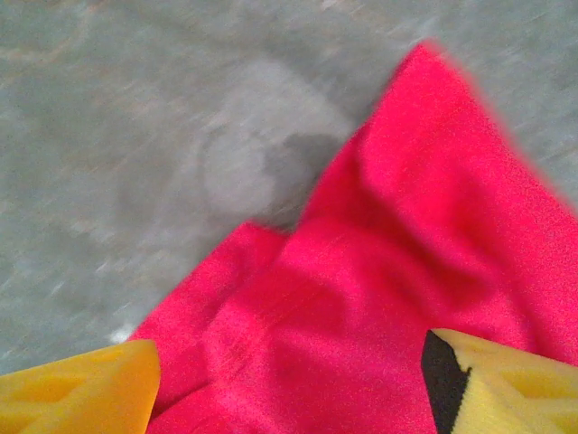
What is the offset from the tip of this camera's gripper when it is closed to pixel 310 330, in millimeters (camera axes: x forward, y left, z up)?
(40, -8, -8)

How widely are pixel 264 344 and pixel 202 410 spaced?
4.1 cm

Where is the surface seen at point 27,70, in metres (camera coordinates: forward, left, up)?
(0.132, 0.096, 0.055)

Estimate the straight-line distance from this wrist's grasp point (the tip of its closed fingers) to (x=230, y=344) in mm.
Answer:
51

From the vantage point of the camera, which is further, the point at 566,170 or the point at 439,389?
the point at 566,170

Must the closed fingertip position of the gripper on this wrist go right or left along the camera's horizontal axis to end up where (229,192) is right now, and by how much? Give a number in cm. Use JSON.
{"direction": "left", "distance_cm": 2.2}

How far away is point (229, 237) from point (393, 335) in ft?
0.236

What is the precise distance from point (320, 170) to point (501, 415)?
92 millimetres

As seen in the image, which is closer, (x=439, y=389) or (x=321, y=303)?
(x=439, y=389)

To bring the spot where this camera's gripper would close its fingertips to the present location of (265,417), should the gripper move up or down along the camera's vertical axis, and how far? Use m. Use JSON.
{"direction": "down", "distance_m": 0.044}

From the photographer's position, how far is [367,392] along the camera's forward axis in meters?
0.137

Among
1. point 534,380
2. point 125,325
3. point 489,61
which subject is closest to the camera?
point 534,380

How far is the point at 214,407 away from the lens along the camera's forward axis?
143mm

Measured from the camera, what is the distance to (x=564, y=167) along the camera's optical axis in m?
0.128

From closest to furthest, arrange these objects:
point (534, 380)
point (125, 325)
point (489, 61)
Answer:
1. point (534, 380)
2. point (489, 61)
3. point (125, 325)

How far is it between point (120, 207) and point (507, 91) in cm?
15.0

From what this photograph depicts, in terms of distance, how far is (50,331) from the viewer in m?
0.148

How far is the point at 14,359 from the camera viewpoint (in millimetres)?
151

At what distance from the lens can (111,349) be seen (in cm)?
8.3

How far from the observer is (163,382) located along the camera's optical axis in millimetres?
145

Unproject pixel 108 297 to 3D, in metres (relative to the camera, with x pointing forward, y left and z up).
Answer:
(0.144, 0.072, -0.033)

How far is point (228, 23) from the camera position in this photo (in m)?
0.126

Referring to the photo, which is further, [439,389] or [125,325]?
[125,325]

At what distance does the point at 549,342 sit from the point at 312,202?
10.4 cm

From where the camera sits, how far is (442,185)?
130mm

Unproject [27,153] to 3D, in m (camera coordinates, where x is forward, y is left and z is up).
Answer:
(0.137, 0.100, 0.025)

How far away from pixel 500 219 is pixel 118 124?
0.481 feet
